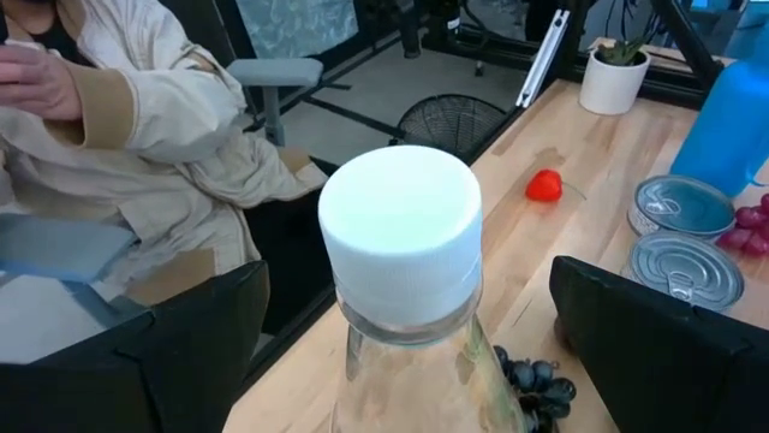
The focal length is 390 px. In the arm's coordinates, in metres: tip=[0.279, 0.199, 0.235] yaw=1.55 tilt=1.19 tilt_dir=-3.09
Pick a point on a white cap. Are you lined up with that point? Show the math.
White cap: pixel (403, 223)
Going straight down, the gripper lands at: (420, 280)
Error right in the image ≈ -0.001 m
Error up in the image ≈ -0.020 m (measured in the arm's xy plane; from this camera angle, the point appears above the landing spot)
Image right, in the arm's axes = (cos(yaw), sin(yaw)) = (cos(1.55), sin(1.55)) = (0.021, 1.000)
Image up, in the arm's axes = (-sin(yaw), cos(yaw)) = (-1.000, 0.021)
Move = error right * image right + error up * image up = -0.001 * (0.021, 1.000) + (-0.020) * (-1.000, 0.021) = (0.020, -0.001) m
New position = tip + move = (0.279, 0.199) + (0.020, -0.001) = (0.299, 0.198) m
Length of the move = sqrt(0.020^2 + (-0.001)^2) = 0.02002 m
Lined up (within 0.02 m)? 0.02002 >= 0.02, so no
